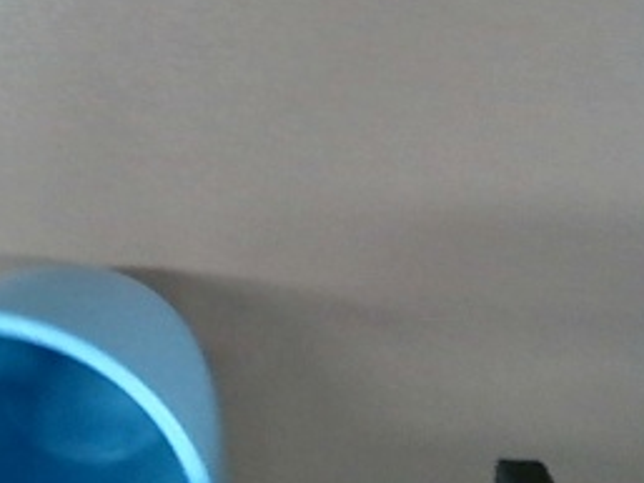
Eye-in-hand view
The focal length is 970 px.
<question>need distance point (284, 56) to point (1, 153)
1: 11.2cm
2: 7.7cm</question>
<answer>2</answer>
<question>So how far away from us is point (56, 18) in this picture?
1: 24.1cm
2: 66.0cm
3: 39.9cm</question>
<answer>1</answer>
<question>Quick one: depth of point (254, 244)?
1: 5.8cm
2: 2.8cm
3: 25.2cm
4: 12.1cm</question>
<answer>3</answer>
